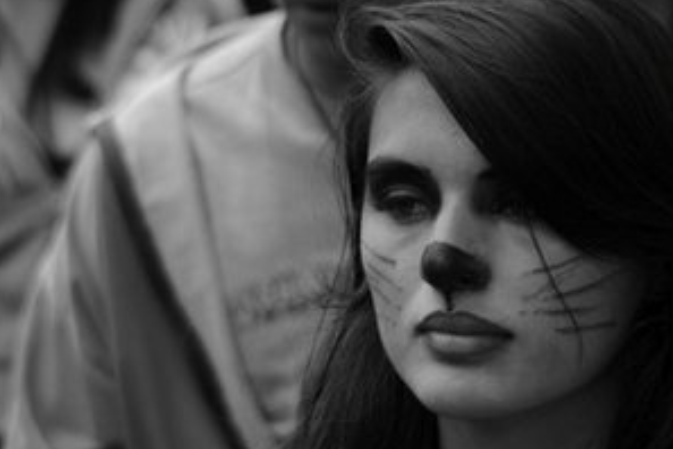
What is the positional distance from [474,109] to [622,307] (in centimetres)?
27

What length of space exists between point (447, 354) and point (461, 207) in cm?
15

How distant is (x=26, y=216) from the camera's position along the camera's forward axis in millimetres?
5328

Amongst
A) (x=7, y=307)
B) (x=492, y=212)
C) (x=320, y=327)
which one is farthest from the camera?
(x=7, y=307)

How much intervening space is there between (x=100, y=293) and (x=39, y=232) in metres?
1.31

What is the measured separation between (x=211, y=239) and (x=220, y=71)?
269 mm

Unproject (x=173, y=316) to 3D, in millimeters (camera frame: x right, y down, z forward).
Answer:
(-230, 130, 3985)

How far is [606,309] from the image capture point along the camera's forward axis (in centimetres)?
293

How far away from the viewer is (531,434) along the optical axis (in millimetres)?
2954

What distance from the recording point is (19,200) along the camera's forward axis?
5.33 metres

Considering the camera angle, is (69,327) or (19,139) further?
(19,139)

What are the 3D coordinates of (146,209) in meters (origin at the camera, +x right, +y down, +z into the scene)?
(-0.27, -0.02, 4.03)

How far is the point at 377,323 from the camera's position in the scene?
307cm

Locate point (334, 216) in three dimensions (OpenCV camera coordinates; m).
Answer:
(0.00, -0.01, 3.96)

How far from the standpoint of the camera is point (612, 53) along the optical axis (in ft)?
9.55

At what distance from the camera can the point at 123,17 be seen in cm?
559

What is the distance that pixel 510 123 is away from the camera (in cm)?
285

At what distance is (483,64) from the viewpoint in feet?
9.45

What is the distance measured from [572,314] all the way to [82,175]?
4.53 feet

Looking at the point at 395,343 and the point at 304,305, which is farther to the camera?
the point at 304,305

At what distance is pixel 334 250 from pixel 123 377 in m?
0.35

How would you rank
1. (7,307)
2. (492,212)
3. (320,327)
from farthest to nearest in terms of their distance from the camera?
1. (7,307)
2. (320,327)
3. (492,212)

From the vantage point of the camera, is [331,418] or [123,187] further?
[123,187]
